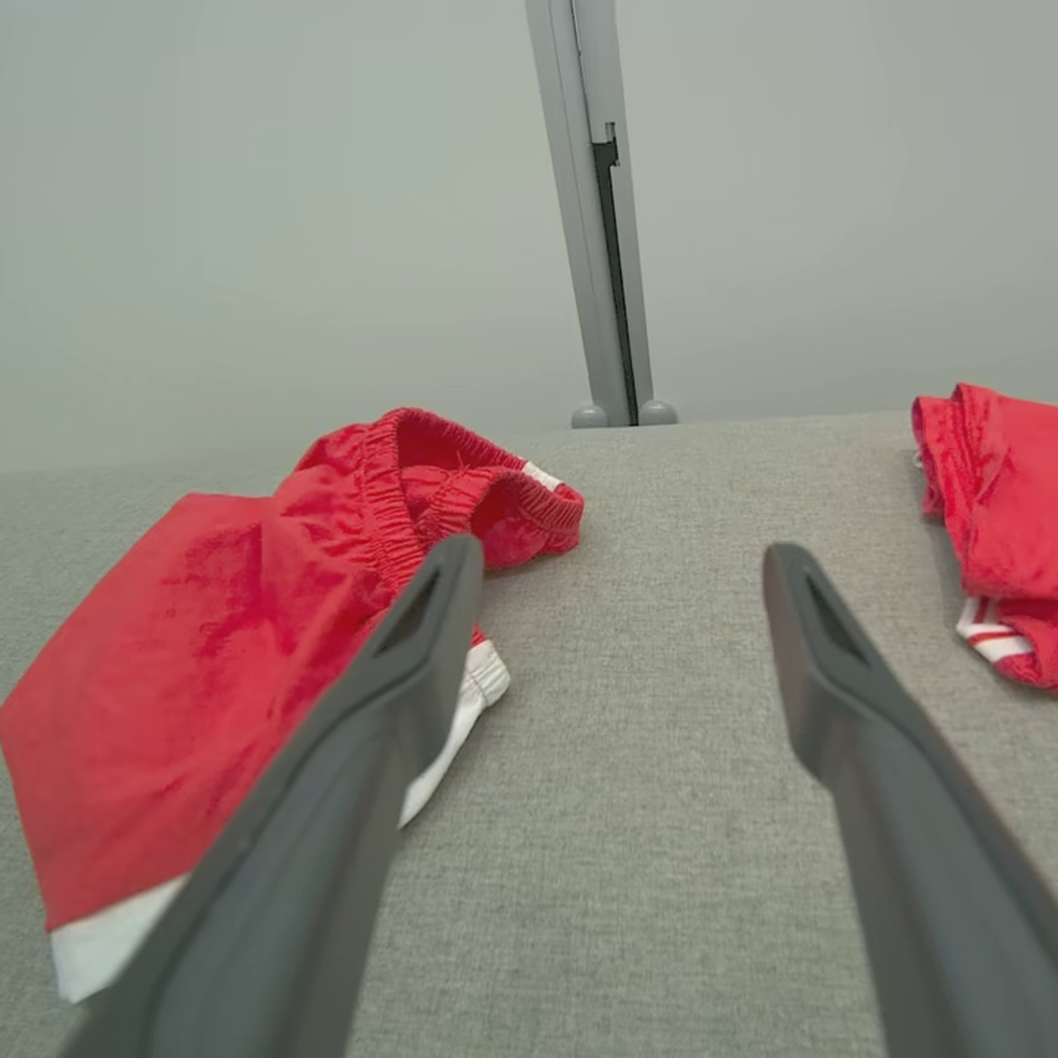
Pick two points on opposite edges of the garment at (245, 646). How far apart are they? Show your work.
Real size ≈ 20.5 cm
Endpoints: (30, 848), (472, 434)
Apparent size = √((472 - 30)² + (848 - 434)²) = 606 px
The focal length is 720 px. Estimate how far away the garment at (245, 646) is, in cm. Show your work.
Distance from the camera = focal length · real size / apparent size = 720 · 20.5 / 606 = 24.4 cm
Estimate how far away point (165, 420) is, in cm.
80.9
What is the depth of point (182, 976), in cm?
5.1
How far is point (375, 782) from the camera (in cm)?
7.0
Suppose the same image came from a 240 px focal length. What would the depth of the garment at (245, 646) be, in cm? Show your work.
Distance from the camera = focal length · real size / apparent size = 240 · 20.5 / 606 = 8.1 cm
